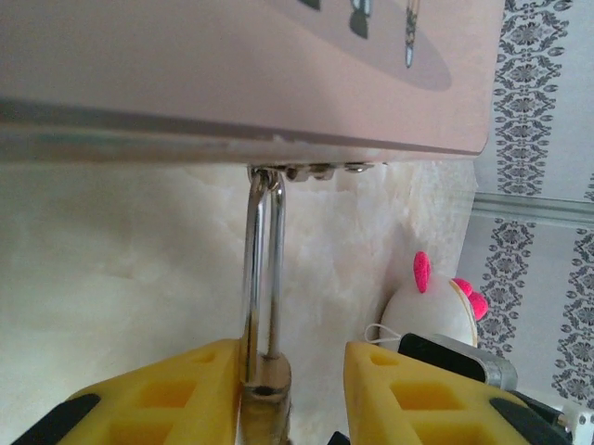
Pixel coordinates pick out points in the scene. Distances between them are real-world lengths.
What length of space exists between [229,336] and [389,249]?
206mm

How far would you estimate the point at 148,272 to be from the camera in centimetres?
13.1

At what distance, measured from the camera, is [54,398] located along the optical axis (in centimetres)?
11.1

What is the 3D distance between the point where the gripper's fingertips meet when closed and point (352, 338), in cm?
22.0

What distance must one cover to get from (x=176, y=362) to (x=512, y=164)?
0.68m

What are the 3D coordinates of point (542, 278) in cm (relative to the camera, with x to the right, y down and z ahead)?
(45.6, 9.6, 65.5)

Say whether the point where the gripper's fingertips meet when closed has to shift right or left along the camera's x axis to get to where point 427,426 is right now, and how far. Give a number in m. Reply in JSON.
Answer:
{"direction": "right", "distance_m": 0.021}

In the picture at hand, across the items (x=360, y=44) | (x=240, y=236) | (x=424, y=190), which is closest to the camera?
(x=360, y=44)

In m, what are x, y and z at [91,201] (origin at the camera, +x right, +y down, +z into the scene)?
(-0.061, -0.007, 0.111)

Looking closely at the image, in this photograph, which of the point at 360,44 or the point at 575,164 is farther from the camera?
the point at 575,164

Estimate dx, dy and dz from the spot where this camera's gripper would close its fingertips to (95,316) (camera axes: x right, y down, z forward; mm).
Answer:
(-64, -5, 24)

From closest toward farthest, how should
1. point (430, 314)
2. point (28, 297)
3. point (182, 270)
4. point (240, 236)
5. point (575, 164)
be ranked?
point (28, 297)
point (182, 270)
point (240, 236)
point (430, 314)
point (575, 164)

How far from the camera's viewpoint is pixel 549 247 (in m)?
0.67

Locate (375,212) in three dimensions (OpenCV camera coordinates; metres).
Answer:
(0.069, -0.010, 0.298)

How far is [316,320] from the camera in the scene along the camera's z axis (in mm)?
243

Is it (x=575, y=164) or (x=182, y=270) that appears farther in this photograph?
(x=575, y=164)

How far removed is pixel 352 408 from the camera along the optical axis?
8.4cm

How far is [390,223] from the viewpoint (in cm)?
33.0

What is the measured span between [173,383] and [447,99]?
9.7 centimetres

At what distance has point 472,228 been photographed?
2.442 feet

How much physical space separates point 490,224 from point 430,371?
757 mm

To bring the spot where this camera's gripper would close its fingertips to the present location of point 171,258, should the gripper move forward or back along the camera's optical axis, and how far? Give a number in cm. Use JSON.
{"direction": "forward", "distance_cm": 4.5}

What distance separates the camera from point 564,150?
54.2 cm

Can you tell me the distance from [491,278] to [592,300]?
15.3 cm

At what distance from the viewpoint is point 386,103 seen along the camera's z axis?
70 mm

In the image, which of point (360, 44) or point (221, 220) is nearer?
point (360, 44)

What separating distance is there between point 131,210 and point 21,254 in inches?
1.32
